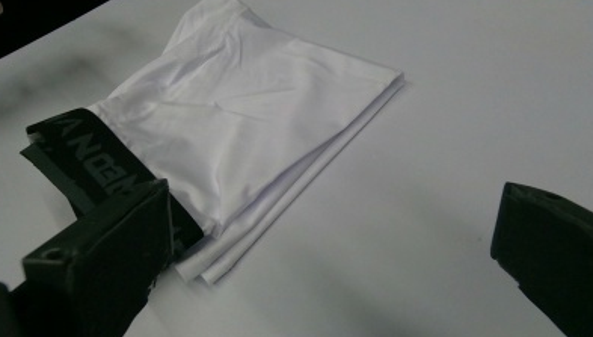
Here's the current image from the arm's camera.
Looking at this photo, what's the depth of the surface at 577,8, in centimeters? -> around 25.5 cm
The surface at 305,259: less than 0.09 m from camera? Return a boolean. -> false
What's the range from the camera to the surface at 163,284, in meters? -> around 0.184 m
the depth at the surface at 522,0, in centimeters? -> around 27.7 cm
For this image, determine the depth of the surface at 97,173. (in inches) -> around 7.9 in
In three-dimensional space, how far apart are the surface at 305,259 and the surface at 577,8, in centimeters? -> around 29.0 cm
